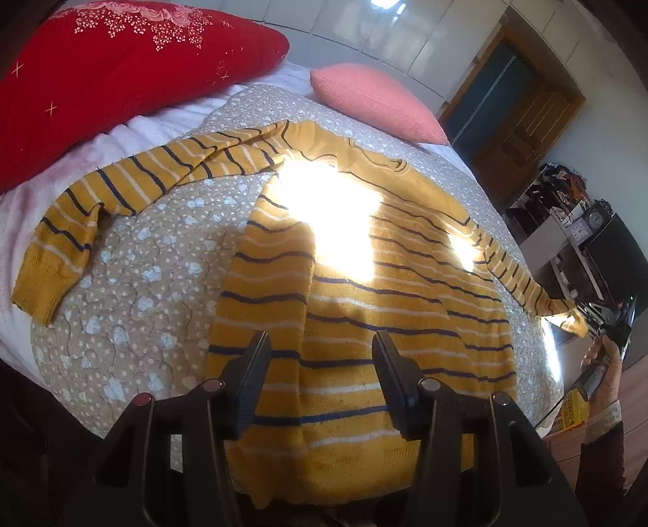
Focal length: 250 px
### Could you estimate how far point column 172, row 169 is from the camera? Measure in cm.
21 cm

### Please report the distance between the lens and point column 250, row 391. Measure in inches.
3 in

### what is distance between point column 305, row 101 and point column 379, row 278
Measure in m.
0.55 m

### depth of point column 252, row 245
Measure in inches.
8 in

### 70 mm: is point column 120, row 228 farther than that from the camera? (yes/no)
yes

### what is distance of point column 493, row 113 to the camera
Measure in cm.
216 cm

